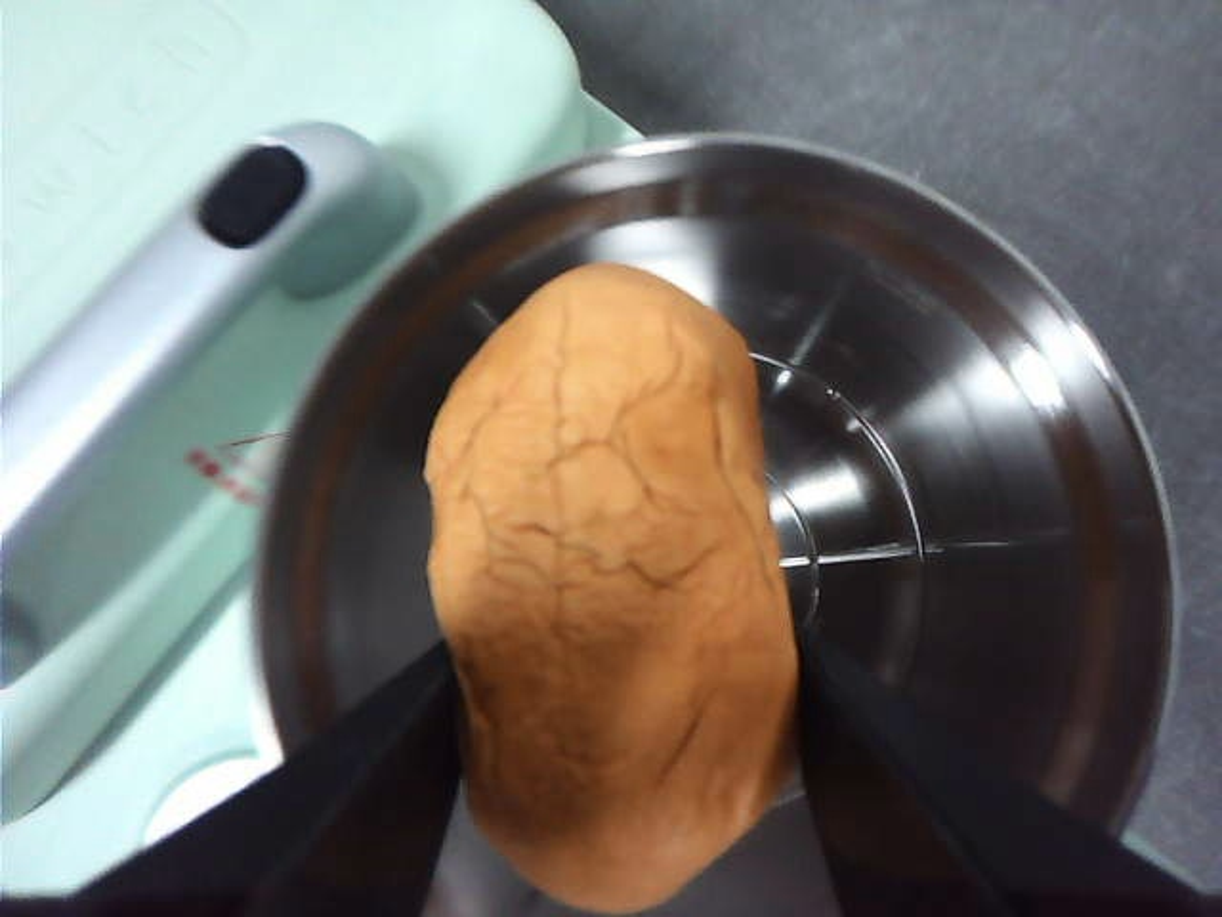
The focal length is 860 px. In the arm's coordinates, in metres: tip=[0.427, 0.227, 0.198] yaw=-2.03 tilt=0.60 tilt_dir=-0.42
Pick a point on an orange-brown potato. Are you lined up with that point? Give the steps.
Orange-brown potato: at (613, 572)
Where the gripper would land, going straight down: (633, 662)
Offset right in the image: about -0.002 m
Offset up in the image: about 0.011 m
Image right, in the arm's axes = (cos(yaw), sin(yaw)) = (cos(-2.03), sin(-2.03)) = (-0.443, -0.896)
Image up, in the arm's axes = (-sin(yaw), cos(yaw)) = (0.896, -0.443)
Move = offset right * image right + offset up * image up = -0.002 * (-0.443, -0.896) + 0.011 * (0.896, -0.443) = (0.011, -0.003) m
Target = tip + move = (0.427, 0.227) + (0.011, -0.003) = (0.438, 0.224) m
Distance to move = sqrt(0.011^2 + (-0.003)^2) = 0.011 m
Lined up (within 0.02 m)? 0.011 < 0.02, so yes
